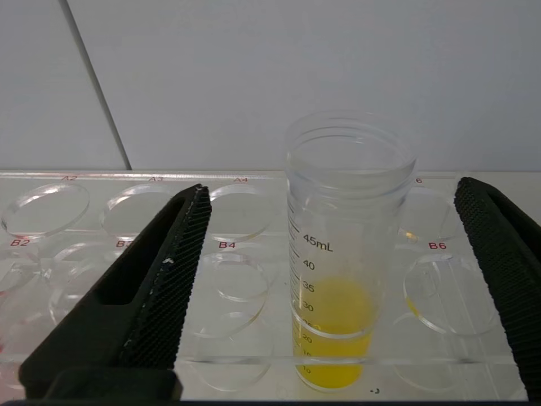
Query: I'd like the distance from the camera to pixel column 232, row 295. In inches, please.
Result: Around 7 inches
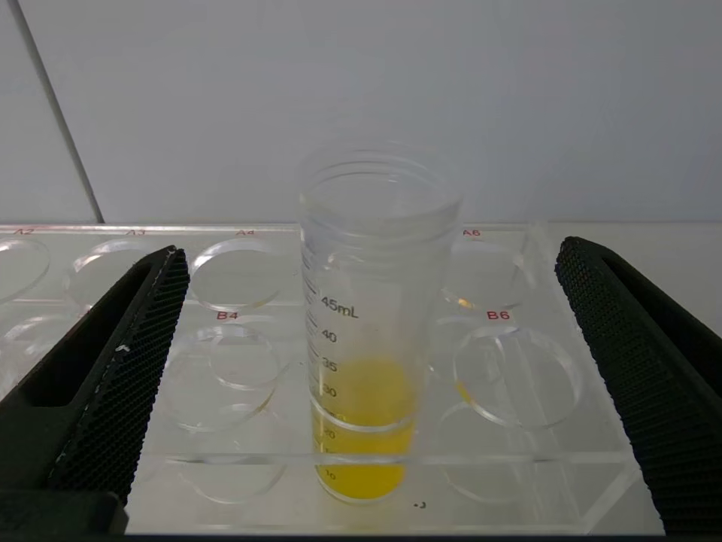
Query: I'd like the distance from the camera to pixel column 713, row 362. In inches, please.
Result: Around 3 inches
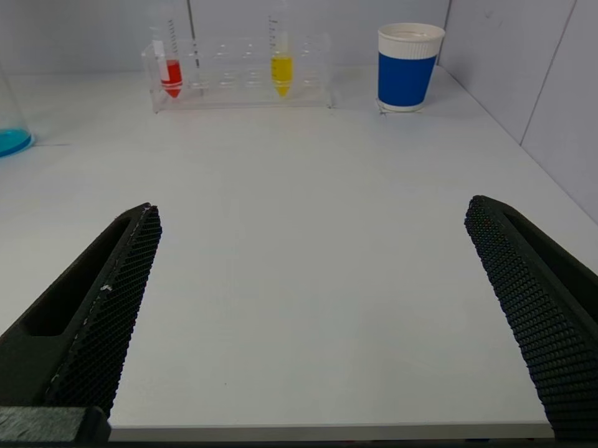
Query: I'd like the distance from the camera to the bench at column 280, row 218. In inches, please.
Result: Around 14 inches
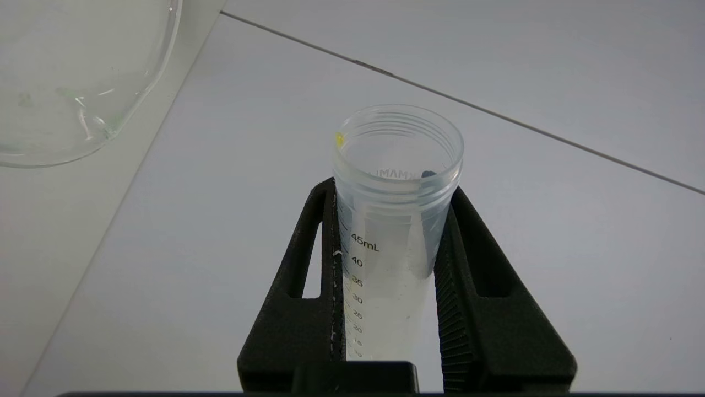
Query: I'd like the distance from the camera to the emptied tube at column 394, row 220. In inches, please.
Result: Around 5 inches
